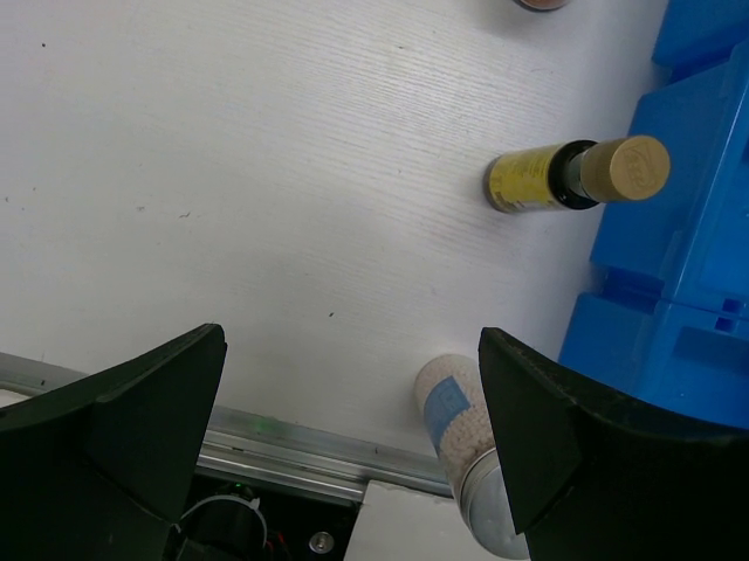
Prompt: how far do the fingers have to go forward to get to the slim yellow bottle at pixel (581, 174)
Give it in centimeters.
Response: 9.7 centimeters.

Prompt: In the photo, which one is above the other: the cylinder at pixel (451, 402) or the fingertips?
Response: The fingertips.

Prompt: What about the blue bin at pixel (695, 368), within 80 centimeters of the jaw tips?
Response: Yes.

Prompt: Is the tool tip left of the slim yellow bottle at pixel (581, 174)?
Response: Yes.

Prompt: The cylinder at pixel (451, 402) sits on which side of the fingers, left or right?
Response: Right.

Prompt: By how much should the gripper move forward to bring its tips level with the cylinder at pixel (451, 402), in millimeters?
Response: 45 millimeters.

